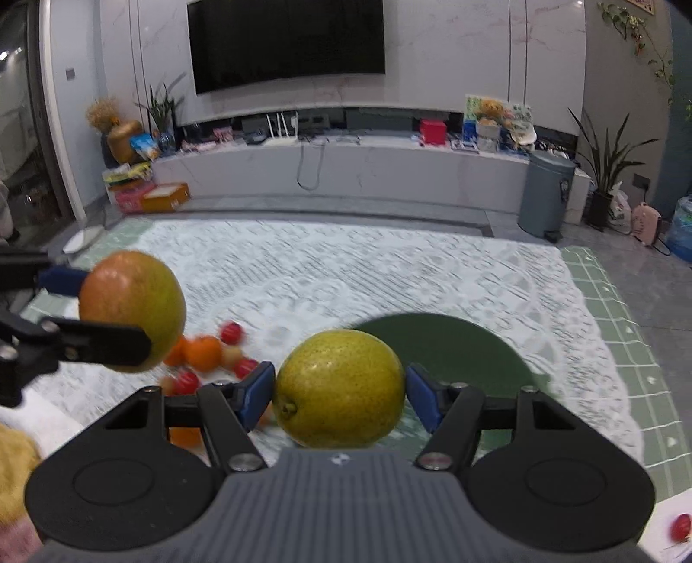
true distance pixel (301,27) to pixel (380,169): 97 centimeters
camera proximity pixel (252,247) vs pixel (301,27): pixel (252,247)
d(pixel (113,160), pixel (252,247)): 241 centimeters
